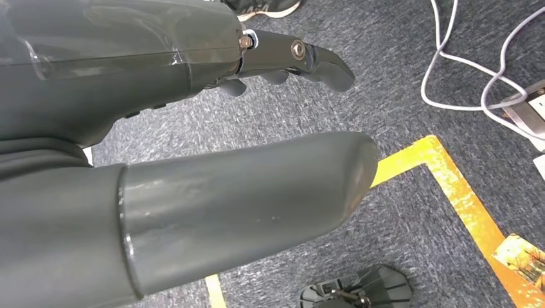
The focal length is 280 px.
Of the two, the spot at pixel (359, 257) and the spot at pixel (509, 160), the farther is the spot at pixel (359, 257).
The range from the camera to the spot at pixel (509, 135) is 463 mm.
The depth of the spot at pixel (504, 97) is 472 mm.
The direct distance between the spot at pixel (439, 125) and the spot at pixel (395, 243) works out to 237 mm.
